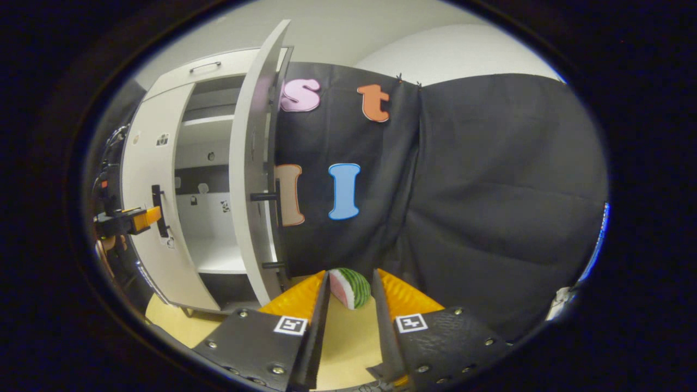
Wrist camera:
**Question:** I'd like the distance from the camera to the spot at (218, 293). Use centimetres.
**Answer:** 41.3 cm

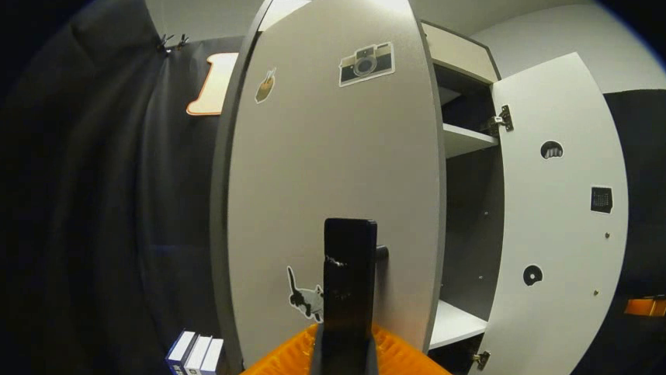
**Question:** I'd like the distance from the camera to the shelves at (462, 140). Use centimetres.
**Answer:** 44.6 cm

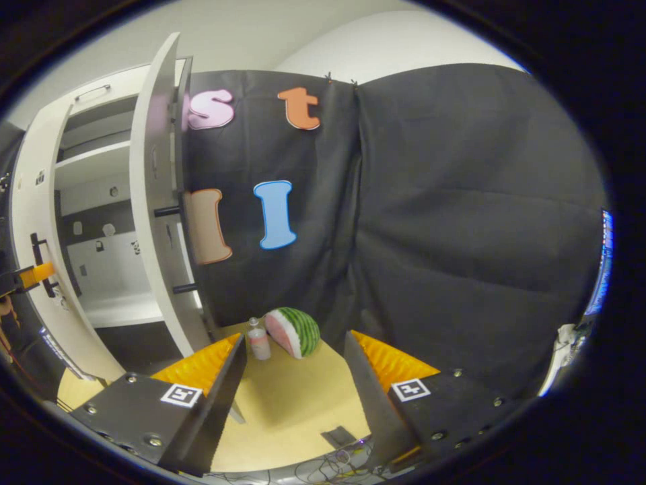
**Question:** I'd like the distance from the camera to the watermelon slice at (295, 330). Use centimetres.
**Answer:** 59.8 cm

